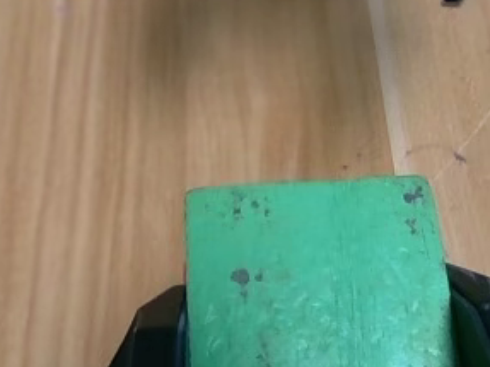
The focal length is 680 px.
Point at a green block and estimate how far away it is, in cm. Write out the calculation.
Location: (316, 280)
Edge pixels: (189, 322), (448, 308)
Span in pixels = sqrt((448 - 189)^2 + (322 - 308)^2) = 259 px
Physical span ≈ 4.1 cm
Distance from the camera = focal length * physical span / span in pixels = 680 * 4.1 / 259 = 10.8 cm
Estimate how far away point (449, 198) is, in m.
0.25
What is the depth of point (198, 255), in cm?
10.9
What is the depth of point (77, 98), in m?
0.29
